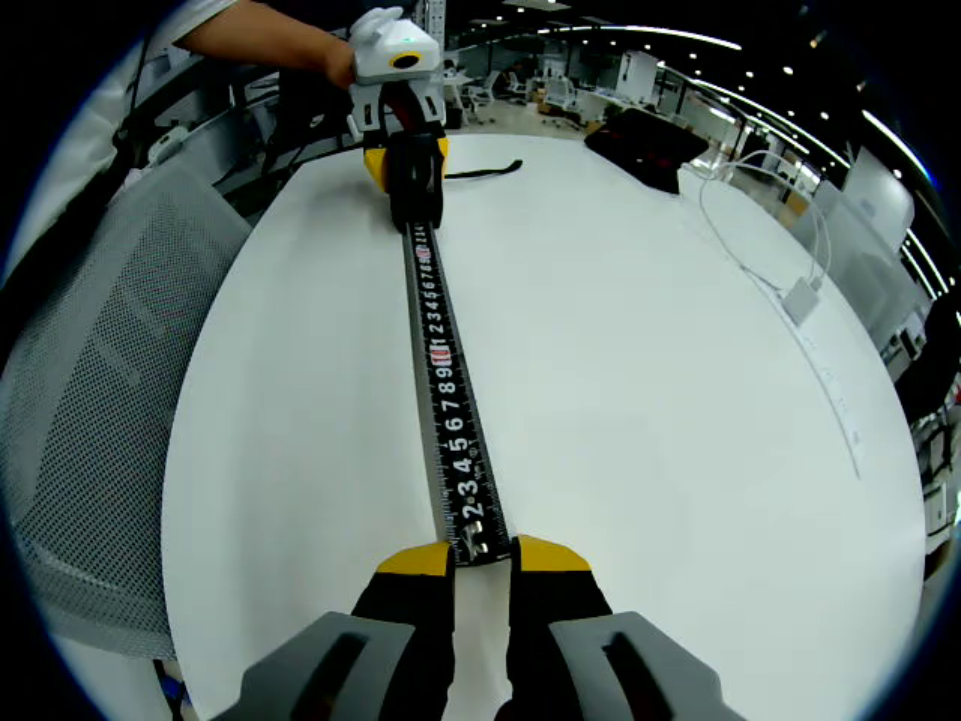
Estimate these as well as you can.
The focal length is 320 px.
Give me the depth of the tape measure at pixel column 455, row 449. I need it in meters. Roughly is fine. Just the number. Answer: 0.14
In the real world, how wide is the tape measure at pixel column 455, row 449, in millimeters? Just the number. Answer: 27
